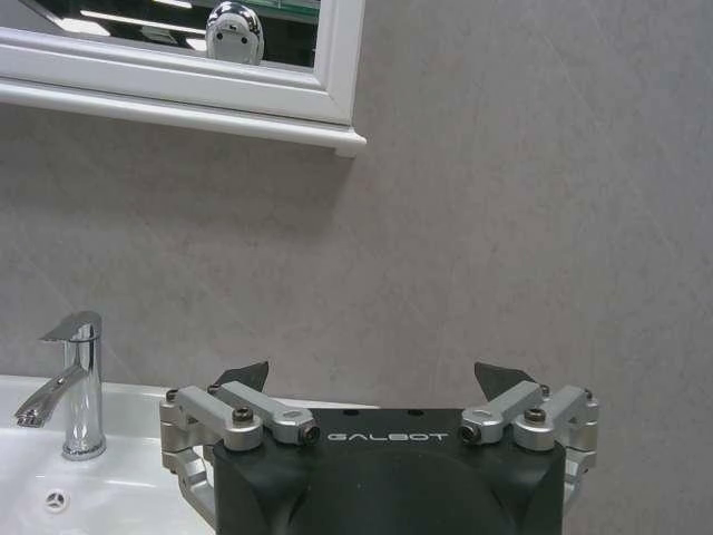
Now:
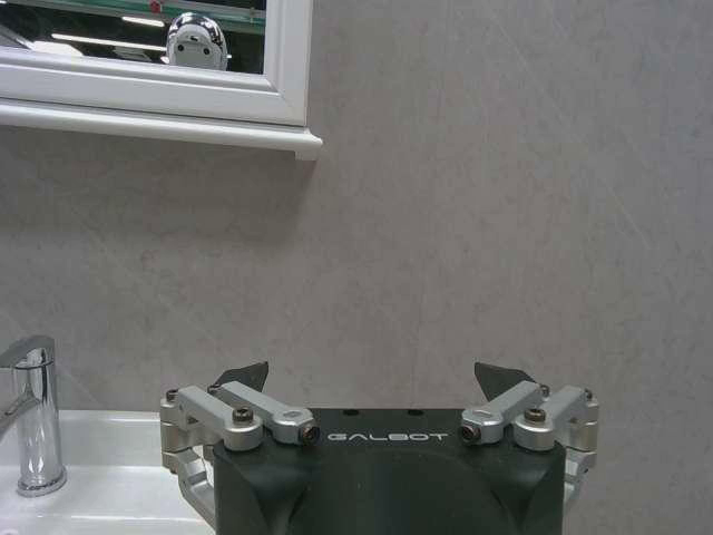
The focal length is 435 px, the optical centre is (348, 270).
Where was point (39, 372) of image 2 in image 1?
[87, 346]
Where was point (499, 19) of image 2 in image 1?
[542, 25]
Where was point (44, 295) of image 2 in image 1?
[90, 274]
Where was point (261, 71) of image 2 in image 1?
[309, 69]
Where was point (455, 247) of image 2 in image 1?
[483, 248]
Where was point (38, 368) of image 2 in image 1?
[86, 342]
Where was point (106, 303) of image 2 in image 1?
[148, 284]
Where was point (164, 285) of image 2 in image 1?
[203, 270]
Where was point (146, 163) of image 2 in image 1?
[192, 152]
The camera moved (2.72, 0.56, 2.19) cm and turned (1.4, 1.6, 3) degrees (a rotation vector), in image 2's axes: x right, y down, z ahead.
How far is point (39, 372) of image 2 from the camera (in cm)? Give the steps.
Match in image 1: (87, 346)
Lens distortion: small
Corrected for the turn = (87, 346) rotated by (-1.4, -1.6, -3) degrees = (74, 373)
Disparity in x = 74 - 39 = 35 px
Pixels from centre = 74 - 348 = -274 px
Depth = (focal length * move right - pixels from centre * move ahead) / disparity = (435 * 2.72 - (-274) * 2.19) / 35 = (1183.2 - (-600.06)) / 35 = 1783.26 / 35 = 51.0 cm
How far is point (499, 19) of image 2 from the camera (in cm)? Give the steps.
Match in image 1: (542, 25)
Lens distortion: small
Corrected for the turn = (542, 25) rotated by (-1.4, -1.6, -3) degrees = (513, 32)
Disparity in x = 513 - 499 = 14 px
Pixels from centre = 513 - 348 = 165 px
Depth = (focal length * move right - pixels from centre * move ahead) / disparity = (435 * 2.72 - 165 * 2.19) / 14 = (1183.2 - 361.35) / 14 = 821.85 / 14 = 58.7 cm
